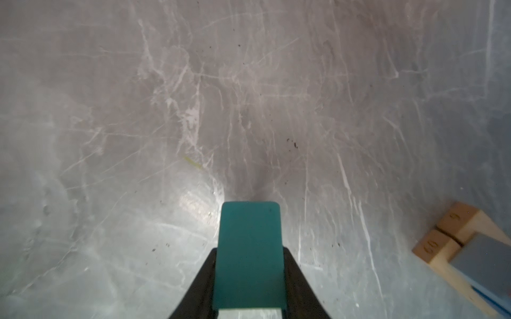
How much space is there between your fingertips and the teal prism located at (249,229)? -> Estimated at 2.0 centimetres.
